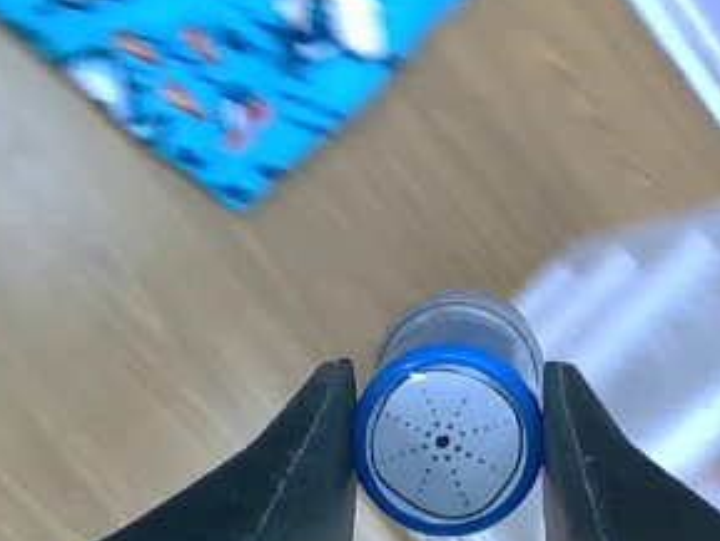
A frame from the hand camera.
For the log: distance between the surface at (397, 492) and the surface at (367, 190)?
Roughly 0.405 m in a straight line.
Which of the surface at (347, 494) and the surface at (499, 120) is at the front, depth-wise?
It's the surface at (347, 494).
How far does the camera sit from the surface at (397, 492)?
It's roughly 0.095 m from the lens.
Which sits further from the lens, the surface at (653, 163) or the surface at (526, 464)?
The surface at (653, 163).
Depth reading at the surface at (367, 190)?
About 0.495 m.
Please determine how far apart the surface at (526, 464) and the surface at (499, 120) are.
Roughly 0.421 m.
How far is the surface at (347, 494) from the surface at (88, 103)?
Close to 0.406 m.
